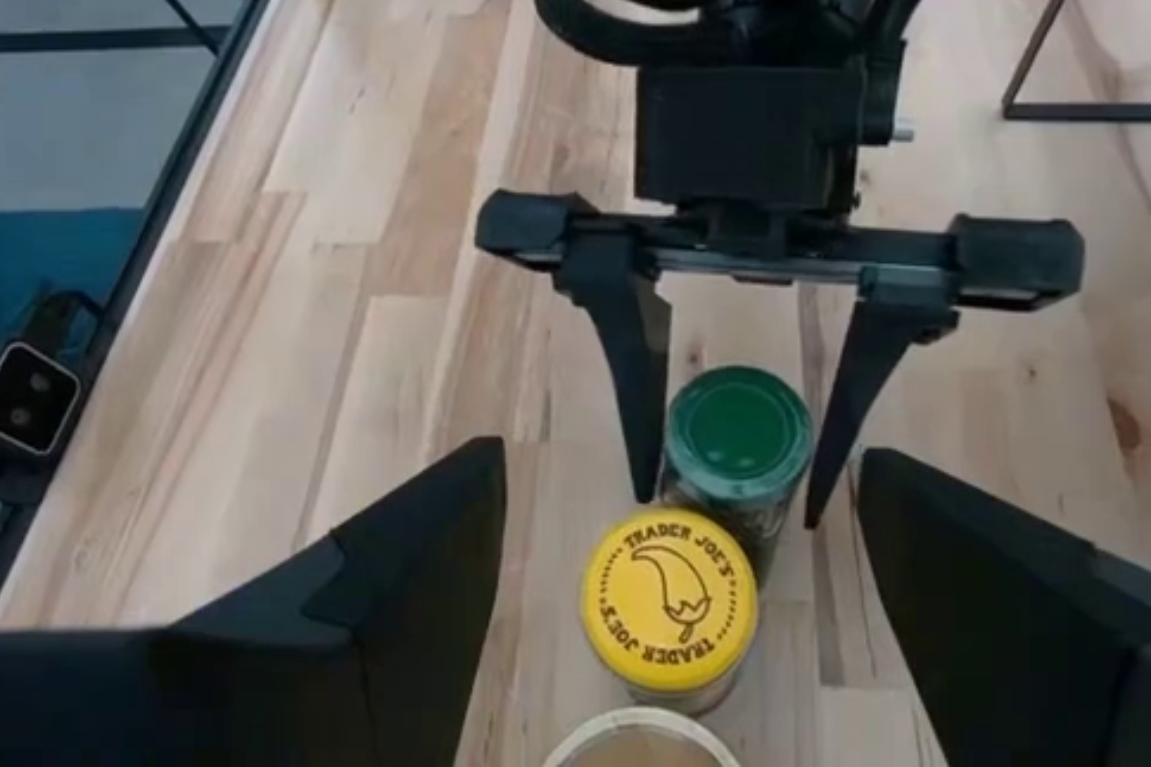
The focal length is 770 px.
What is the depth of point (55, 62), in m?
1.793
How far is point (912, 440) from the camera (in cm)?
33.8
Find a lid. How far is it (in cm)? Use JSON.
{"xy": [668, 585], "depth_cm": 21.0}
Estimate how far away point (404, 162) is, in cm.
45.6
